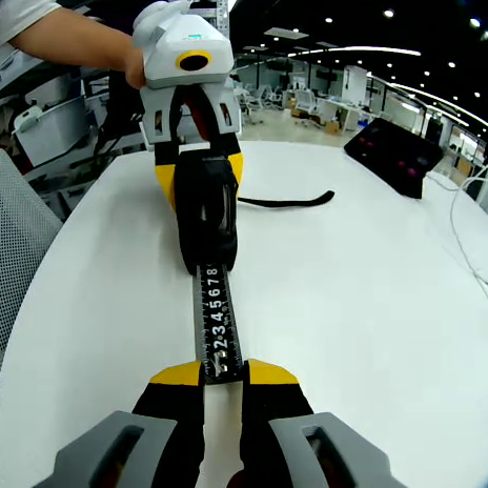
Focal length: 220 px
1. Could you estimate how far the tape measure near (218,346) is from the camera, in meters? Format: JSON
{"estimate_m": 0.123}
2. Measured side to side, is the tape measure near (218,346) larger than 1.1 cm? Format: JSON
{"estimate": true}
